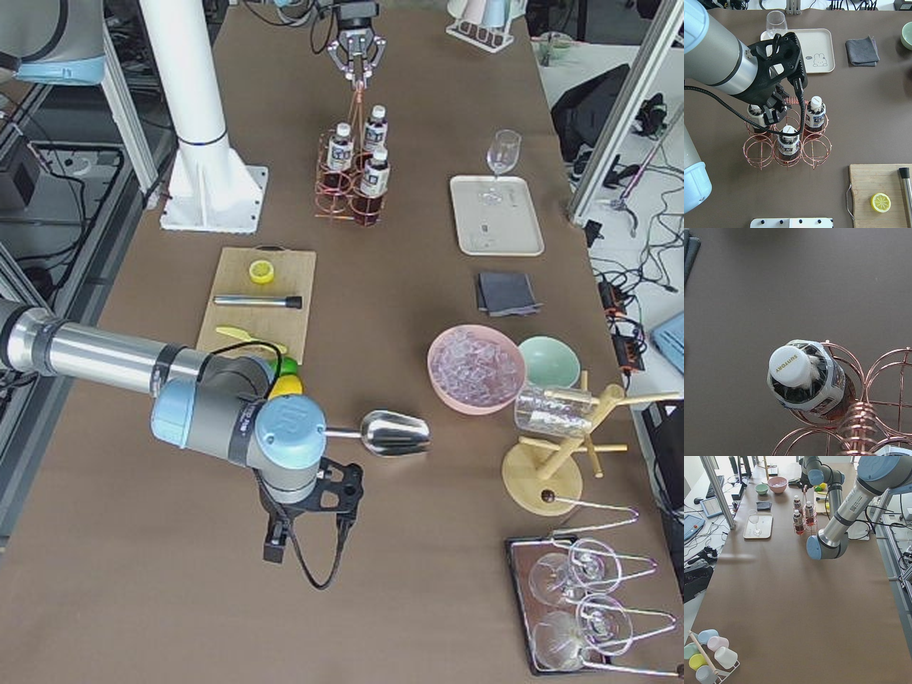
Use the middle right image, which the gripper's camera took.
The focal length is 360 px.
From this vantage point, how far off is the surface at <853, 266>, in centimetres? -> 58.6
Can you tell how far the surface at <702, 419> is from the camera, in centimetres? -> 52.9
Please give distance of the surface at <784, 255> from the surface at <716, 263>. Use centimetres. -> 11.7
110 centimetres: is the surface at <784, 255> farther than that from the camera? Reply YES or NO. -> NO.
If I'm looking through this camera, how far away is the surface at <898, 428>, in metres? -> 0.487
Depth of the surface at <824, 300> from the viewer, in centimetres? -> 57.1
